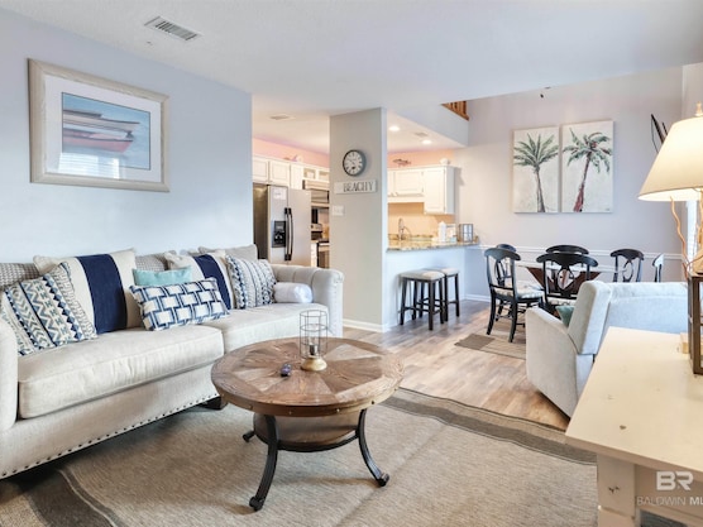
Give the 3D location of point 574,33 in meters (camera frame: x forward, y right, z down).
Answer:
(2.92, 1.48, -1.53)

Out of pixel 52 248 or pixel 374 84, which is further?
pixel 374 84

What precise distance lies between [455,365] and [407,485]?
1.82 metres

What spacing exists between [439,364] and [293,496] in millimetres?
2069

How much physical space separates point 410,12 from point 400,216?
5216 mm

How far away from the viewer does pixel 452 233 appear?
6477mm

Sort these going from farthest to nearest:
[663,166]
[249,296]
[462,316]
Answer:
1. [462,316]
2. [249,296]
3. [663,166]

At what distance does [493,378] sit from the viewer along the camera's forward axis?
3.31 m

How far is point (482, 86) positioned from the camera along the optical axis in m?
3.99

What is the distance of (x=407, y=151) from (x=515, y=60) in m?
4.06

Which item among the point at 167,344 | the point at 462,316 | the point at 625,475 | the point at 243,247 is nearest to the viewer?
the point at 625,475

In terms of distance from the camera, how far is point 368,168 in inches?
190

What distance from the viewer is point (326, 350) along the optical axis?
7.30 ft

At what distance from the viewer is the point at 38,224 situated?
8.79ft

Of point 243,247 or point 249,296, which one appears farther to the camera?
point 243,247

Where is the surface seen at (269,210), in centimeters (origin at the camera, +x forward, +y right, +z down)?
(559, -108, -70)

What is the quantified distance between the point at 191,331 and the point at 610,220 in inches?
219

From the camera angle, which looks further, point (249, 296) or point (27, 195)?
point (249, 296)

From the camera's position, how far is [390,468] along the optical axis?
2.03 metres

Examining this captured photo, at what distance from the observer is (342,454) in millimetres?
2146

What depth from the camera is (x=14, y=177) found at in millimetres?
2561

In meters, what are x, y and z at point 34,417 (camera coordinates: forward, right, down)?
(1.79, -1.36, 0.66)

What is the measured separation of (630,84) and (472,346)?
4108mm
